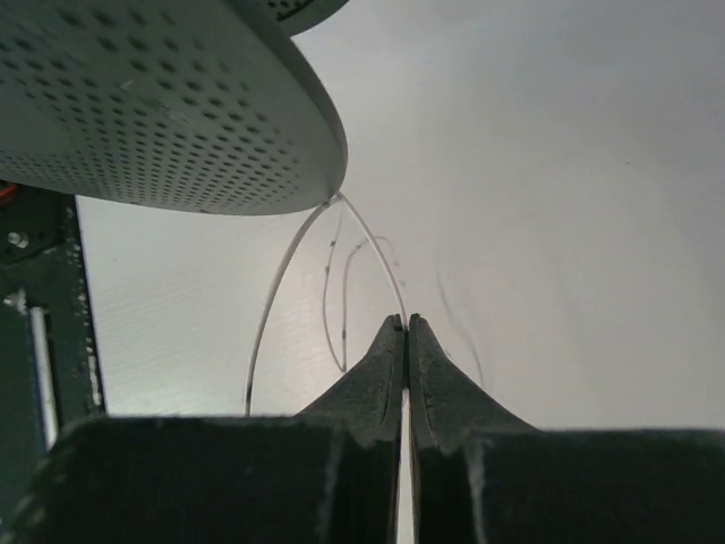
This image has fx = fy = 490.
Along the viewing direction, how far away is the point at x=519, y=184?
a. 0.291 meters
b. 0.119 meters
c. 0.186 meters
a.
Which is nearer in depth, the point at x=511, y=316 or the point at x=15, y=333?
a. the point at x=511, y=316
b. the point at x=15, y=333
a.
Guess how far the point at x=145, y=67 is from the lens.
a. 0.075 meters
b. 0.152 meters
a.
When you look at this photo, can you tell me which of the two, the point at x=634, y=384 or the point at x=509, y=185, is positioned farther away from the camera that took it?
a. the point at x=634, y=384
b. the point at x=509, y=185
b.
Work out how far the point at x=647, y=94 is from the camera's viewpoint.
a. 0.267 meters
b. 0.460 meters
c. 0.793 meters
a.
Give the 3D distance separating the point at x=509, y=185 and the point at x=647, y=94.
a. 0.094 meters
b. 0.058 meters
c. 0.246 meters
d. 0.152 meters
a.
